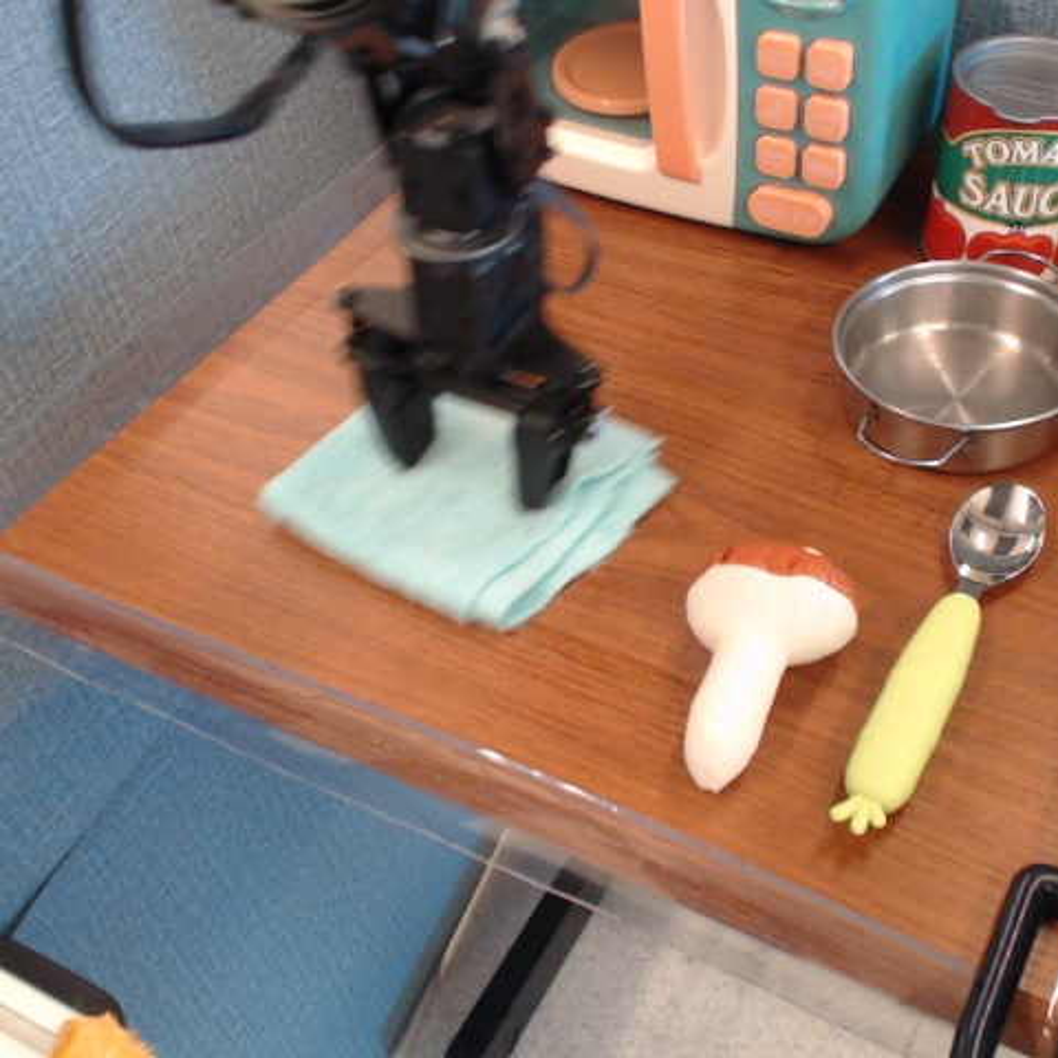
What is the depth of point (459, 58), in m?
0.365
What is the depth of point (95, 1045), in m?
0.259
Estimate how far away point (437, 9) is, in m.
0.349
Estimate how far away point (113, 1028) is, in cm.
26.1
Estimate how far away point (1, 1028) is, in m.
0.262
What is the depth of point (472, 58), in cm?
37.2
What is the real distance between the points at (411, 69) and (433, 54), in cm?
2.6
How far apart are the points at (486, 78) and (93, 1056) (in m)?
0.270
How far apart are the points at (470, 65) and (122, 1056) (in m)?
0.262
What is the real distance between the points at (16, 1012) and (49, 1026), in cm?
0.8
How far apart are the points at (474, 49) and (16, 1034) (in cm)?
26.6
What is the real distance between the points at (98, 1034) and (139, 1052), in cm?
1.0
